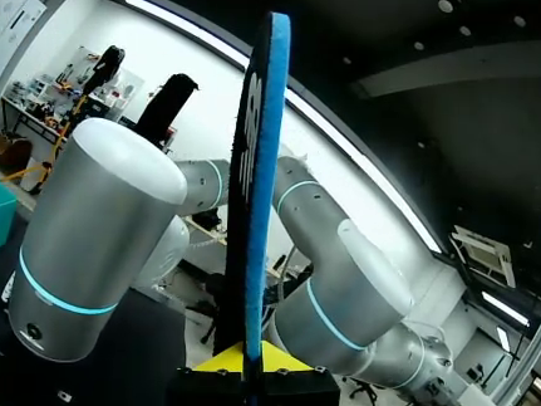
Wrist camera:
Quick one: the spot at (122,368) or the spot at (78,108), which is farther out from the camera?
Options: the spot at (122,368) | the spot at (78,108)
the spot at (78,108)
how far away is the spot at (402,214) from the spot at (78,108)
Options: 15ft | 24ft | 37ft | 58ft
15ft
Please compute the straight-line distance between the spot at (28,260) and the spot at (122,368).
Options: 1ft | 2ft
2ft
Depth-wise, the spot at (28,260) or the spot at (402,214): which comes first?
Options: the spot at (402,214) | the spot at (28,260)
the spot at (28,260)
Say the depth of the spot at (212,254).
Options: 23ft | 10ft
10ft
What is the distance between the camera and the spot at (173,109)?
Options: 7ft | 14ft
7ft
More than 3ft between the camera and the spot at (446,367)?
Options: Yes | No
No
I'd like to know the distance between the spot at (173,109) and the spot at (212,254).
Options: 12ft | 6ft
6ft
